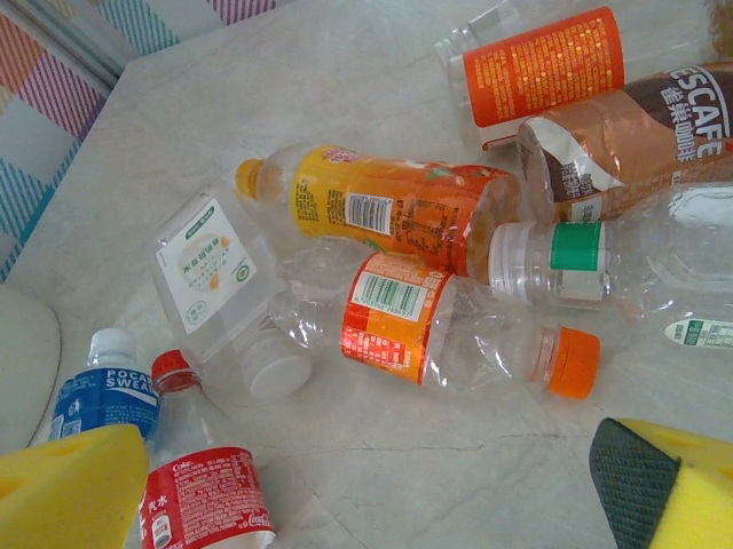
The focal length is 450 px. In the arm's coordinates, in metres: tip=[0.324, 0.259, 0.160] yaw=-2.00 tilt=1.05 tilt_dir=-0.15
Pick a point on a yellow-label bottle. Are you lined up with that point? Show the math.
Yellow-label bottle: pixel (389, 206)
Going straight down, the gripper lands at: (505, 496)
Gap right in the picture ≈ -0.025 m
Gap up in the picture ≈ 0.135 m
Picture right, in the arm's axes = (cos(yaw), sin(yaw)) = (cos(-2.00), sin(-2.00)) = (-0.416, -0.909)
Picture up, in the arm's axes = (-sin(yaw), cos(yaw)) = (0.909, -0.416)
Move = gap right × picture right + gap up × picture up = -0.025 × (-0.416, -0.909) + 0.135 × (0.909, -0.416) = (0.133, -0.033) m
New position = tip + move = (0.324, 0.259) + (0.133, -0.033) = (0.457, 0.226) m
Length of the move = √(0.133² + (-0.033)²) = 0.137 m
Lined up (within 0.02 m)? 0.137 ≥ 0.02, so no
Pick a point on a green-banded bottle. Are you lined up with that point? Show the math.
Green-banded bottle: pixel (584, 263)
Going straight down, the gripper lands at: (505, 496)
Gap right in the picture ≈ 0.056 m
Gap up in the picture ≈ 0.084 m
Picture right, in the arm's axes = (cos(yaw), sin(yaw)) = (cos(-2.00), sin(-2.00)) = (-0.416, -0.909)
Picture up, in the arm's axes = (-sin(yaw), cos(yaw)) = (0.909, -0.416)
Move = gap right × picture right + gap up × picture up = 0.056 × (-0.416, -0.909) + 0.084 × (0.909, -0.416) = (0.053, -0.086) m
New position = tip + move = (0.324, 0.259) + (0.053, -0.086) = (0.377, 0.173) m
Length of the move = √(0.053² + (-0.086)²) = 0.101 m
Lined up (within 0.02 m)? 0.101 ≥ 0.02, so no
